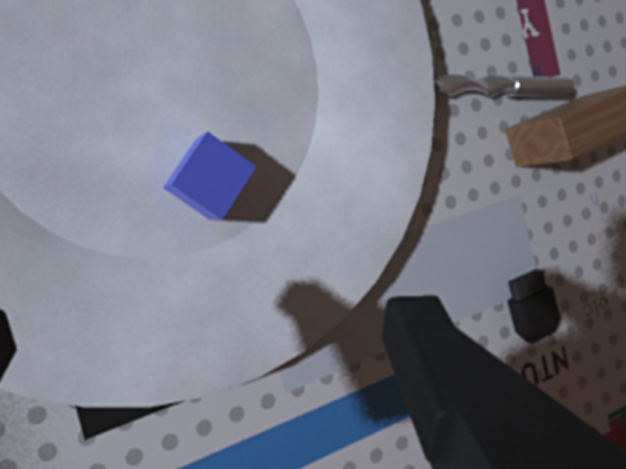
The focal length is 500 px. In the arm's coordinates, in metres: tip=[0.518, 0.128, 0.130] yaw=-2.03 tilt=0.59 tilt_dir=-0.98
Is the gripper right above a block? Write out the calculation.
Block: at (210, 177)
Spot straight below the gripper: (140, 275)
Gap right in the image ≈ 0.024 m
Gap up in the image ≈ 0.037 m
Image right, in the arm's axes = (cos(yaw), sin(yaw)) = (cos(-2.03), sin(-2.03)) = (-0.443, -0.896)
Image up, in the arm's axes = (-sin(yaw), cos(yaw)) = (0.896, -0.443)
Move = gap right × image right + gap up × image up = 0.024 × (-0.443, -0.896) + 0.037 × (0.896, -0.443) = (0.023, -0.038) m
Target = tip + move = (0.518, 0.128) + (0.023, -0.038) = (0.541, 0.090) m
Length of the move = √(0.023² + (-0.038)²) = 0.044 m
Lined up (within 0.02 m)? 0.044 ≥ 0.02, so no
